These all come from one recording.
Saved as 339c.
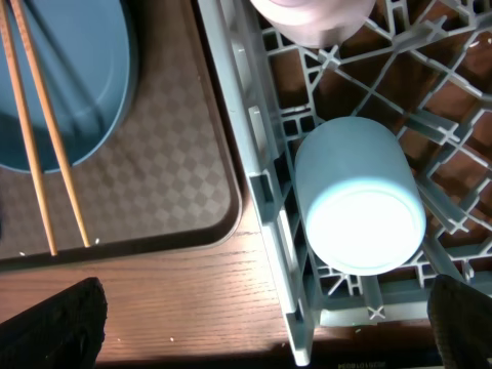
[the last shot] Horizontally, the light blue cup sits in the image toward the right.
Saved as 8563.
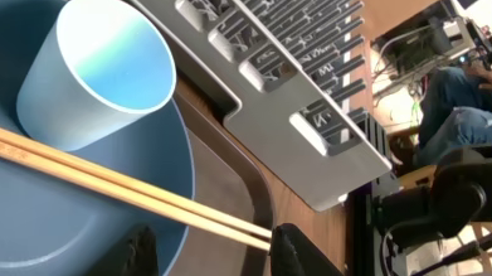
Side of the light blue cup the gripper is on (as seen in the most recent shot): right
